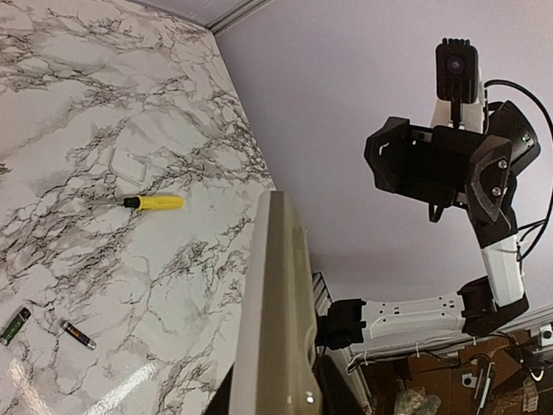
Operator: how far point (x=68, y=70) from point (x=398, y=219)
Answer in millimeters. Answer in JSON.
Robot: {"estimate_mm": 705}
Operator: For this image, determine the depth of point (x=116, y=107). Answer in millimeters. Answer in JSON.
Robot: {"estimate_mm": 378}
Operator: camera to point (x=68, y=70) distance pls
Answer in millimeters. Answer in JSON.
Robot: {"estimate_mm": 313}
